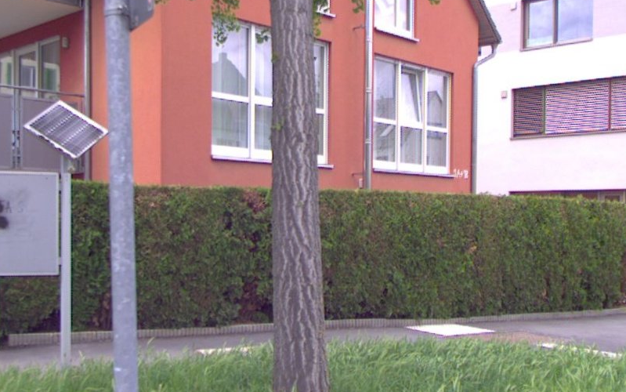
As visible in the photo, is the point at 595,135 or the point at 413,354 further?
the point at 595,135

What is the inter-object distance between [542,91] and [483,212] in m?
17.3

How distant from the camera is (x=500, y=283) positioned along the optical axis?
11.8 metres

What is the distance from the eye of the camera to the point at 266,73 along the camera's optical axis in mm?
13950

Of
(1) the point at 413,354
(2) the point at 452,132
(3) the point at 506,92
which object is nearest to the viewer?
(1) the point at 413,354

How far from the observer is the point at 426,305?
11228 mm

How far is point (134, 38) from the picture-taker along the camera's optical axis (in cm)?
252

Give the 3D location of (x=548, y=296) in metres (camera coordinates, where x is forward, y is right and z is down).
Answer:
(12.37, 3.66, 1.53)

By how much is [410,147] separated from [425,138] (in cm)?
37

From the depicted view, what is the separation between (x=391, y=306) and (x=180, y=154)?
156 inches

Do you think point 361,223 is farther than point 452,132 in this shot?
No

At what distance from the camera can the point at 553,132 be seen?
2706 centimetres

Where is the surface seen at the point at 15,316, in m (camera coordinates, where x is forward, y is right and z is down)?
(8.87, -3.49, 1.36)

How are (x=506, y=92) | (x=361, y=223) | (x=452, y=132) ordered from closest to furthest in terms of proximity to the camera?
(x=361, y=223) → (x=452, y=132) → (x=506, y=92)

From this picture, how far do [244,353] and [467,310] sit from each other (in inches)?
228

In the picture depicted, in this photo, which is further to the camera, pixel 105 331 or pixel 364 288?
pixel 364 288

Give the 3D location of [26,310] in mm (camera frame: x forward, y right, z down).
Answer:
(8905, -3370, 1301)

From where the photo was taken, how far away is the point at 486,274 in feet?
38.1

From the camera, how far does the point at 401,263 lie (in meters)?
10.9

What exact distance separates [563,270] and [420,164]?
522 centimetres

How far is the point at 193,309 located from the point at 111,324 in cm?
103

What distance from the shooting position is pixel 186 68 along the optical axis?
12105mm

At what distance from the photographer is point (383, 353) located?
657cm
